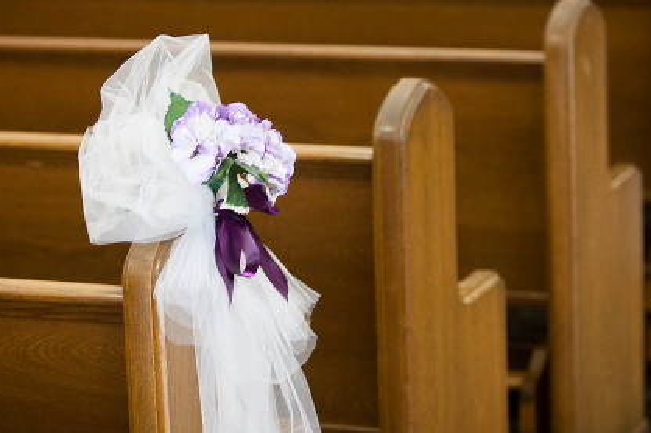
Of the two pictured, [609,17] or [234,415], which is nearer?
[234,415]

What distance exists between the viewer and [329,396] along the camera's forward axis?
279 cm

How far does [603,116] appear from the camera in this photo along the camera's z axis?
328cm

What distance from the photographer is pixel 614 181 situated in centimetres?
342

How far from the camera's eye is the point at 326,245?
2.66 meters

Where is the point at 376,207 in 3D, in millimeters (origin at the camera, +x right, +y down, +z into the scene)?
(80, -14, 2470)

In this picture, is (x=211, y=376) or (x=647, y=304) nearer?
(x=211, y=376)

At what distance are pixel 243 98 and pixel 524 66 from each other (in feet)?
1.94

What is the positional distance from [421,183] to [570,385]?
35.9 inches

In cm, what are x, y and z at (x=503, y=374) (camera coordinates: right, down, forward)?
(33, 30, 293)

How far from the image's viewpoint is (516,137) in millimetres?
3229

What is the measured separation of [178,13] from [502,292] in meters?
1.49

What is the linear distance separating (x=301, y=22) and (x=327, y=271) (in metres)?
1.35

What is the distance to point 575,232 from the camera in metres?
3.16

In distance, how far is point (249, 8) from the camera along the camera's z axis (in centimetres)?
393

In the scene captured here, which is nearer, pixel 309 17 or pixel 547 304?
pixel 547 304

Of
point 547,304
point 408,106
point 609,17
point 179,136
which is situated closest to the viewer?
point 179,136

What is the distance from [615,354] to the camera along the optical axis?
345cm

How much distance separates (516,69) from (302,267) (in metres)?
0.77

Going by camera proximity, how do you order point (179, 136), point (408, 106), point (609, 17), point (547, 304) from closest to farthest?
point (179, 136) → point (408, 106) → point (547, 304) → point (609, 17)

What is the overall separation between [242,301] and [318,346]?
29.6 inches

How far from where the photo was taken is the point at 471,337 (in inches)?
108

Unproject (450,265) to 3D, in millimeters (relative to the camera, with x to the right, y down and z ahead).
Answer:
(211, 82, 2630)
